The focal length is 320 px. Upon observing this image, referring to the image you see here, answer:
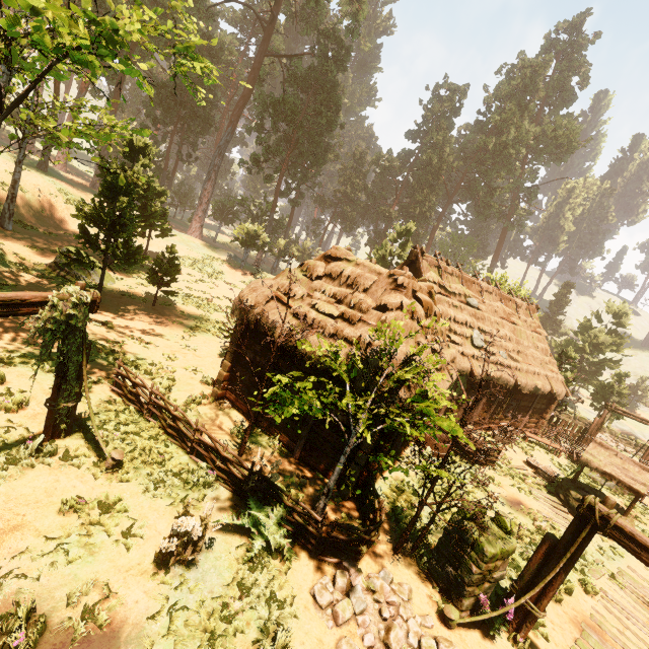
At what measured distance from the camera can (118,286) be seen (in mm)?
19359

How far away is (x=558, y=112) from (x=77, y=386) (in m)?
80.9

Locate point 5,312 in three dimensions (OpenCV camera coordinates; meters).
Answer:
(-5.31, -0.19, 5.40)

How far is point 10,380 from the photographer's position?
28.3 feet

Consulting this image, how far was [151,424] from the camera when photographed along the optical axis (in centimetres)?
910

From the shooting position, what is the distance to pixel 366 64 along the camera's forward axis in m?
73.5

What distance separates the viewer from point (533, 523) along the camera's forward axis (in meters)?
11.3

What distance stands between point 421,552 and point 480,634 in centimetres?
172

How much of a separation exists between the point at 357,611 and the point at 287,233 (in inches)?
1933

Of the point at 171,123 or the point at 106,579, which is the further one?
the point at 171,123

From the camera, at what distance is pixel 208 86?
137 ft

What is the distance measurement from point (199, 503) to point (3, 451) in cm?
406

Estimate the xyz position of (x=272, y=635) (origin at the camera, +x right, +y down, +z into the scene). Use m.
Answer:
(-0.86, 5.14, 5.37)

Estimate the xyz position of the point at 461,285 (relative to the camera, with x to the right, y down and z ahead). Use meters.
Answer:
(7.73, -2.20, 18.25)

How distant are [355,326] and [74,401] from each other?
7159 mm

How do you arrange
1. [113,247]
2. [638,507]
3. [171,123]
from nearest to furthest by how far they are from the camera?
1. [113,247]
2. [638,507]
3. [171,123]

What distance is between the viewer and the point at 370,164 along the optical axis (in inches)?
2110

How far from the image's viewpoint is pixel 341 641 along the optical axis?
554 cm

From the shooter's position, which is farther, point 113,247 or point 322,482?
point 113,247

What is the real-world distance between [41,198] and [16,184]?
25.3 ft

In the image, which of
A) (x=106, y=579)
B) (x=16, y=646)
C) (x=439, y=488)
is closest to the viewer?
(x=16, y=646)

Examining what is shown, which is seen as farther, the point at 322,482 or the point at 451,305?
the point at 451,305

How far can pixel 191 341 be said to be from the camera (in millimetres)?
16125
